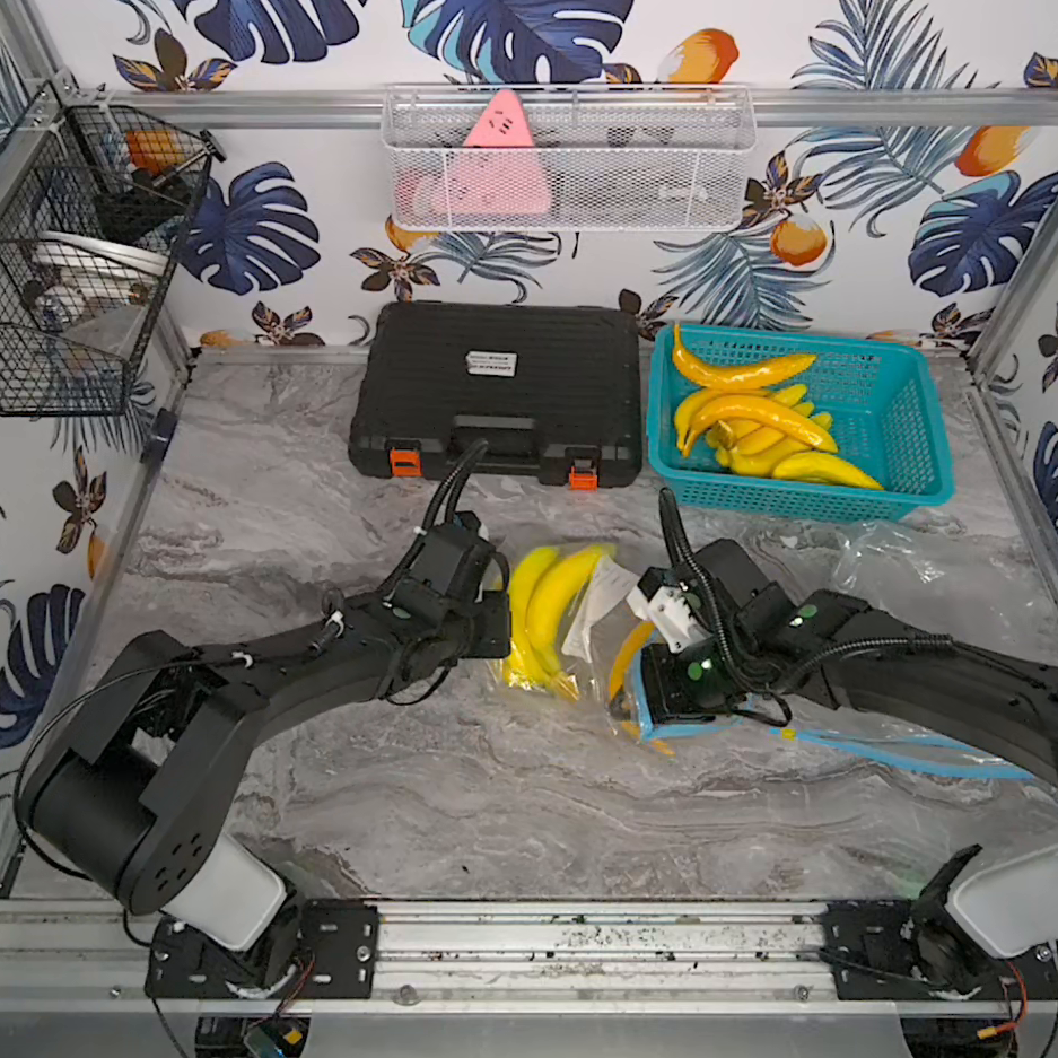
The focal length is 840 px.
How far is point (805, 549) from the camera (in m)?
1.038
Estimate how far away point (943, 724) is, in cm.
54.9
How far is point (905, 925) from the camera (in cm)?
76.2
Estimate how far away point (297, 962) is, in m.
0.744
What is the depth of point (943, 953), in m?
0.658
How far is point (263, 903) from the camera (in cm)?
63.3
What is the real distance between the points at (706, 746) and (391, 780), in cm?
32.8
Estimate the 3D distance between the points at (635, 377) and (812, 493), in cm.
28.7
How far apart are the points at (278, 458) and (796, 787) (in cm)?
74.4
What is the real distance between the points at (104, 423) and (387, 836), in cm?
63.6
